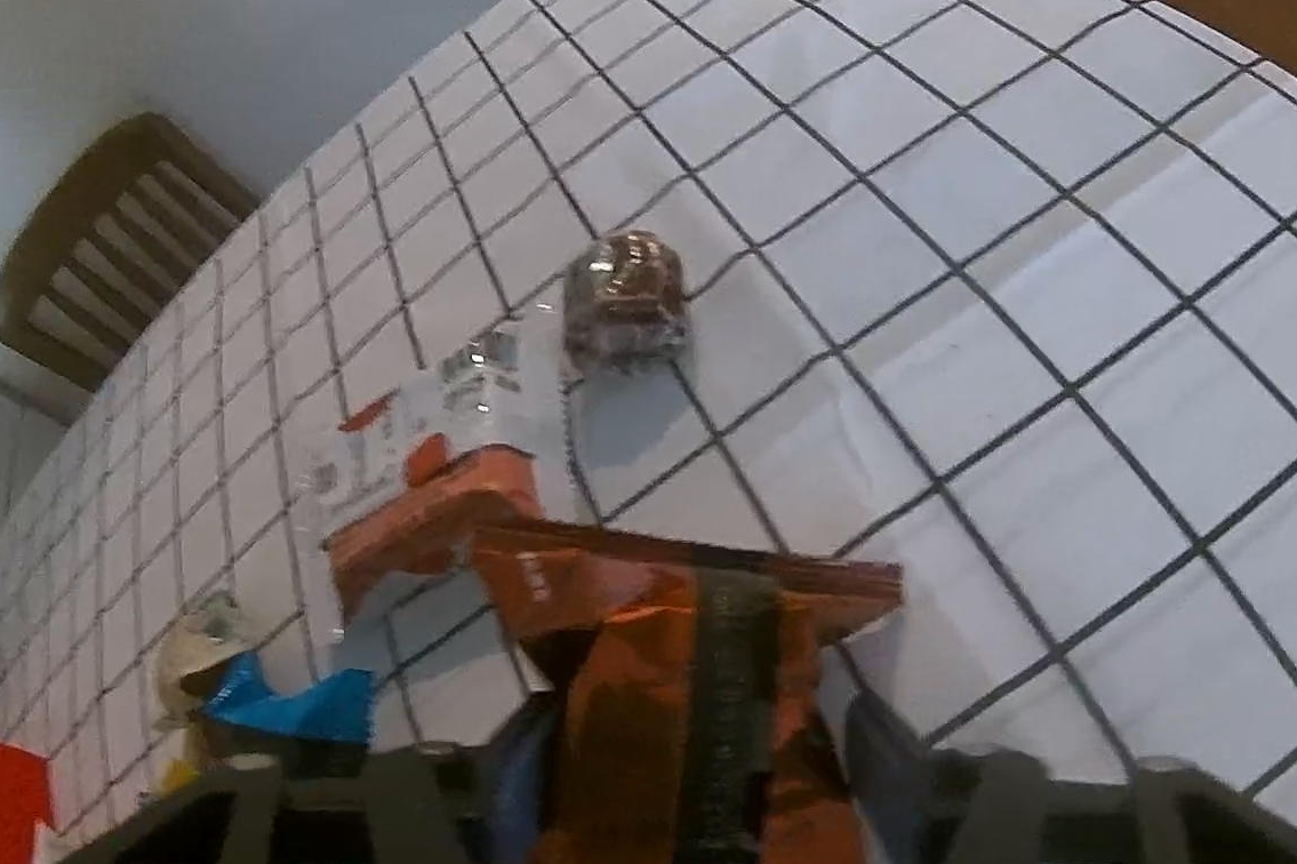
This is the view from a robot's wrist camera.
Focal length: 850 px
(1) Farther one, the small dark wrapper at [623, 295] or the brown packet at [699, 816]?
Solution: small dark wrapper
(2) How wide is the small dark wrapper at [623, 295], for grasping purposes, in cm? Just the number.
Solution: 3.2
